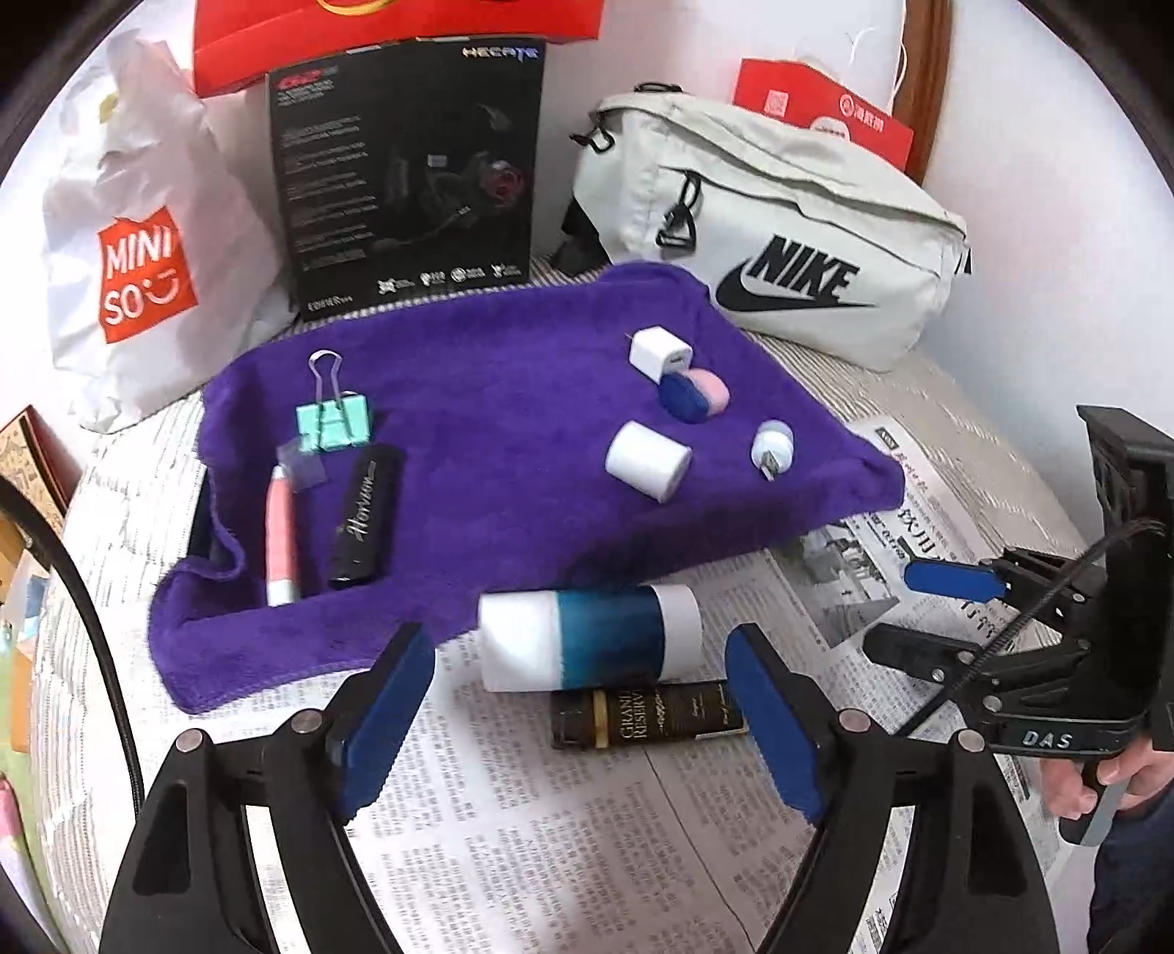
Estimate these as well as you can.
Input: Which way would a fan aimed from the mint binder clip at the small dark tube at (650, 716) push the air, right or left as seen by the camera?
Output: Right
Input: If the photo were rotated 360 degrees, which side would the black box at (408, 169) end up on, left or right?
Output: Left
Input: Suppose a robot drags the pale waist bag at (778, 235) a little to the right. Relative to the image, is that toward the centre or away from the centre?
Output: Away from the centre
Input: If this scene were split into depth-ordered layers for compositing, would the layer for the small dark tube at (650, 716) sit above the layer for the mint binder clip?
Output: Yes
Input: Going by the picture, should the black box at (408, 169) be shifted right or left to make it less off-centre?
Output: Right
